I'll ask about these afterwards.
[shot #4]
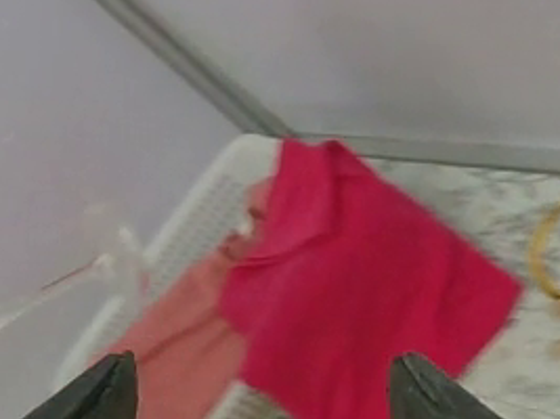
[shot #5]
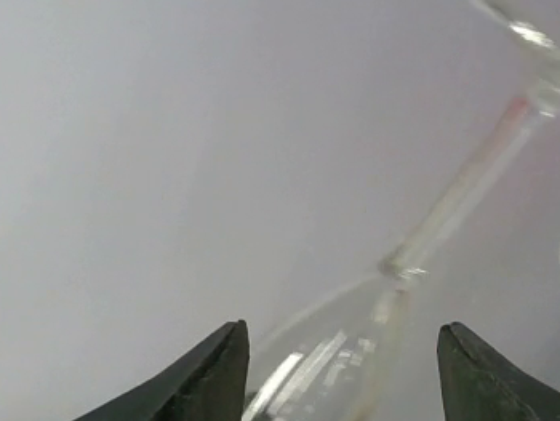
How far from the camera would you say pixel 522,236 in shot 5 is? Maybe 76.2 cm.
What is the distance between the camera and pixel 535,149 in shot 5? Looks like 73.0 cm.
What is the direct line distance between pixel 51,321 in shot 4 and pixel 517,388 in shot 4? I get 52.0 cm.
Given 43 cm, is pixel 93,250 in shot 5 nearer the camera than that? Nope
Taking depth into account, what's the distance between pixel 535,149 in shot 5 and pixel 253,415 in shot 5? 62.2 cm
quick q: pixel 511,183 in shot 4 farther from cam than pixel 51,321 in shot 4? Nope
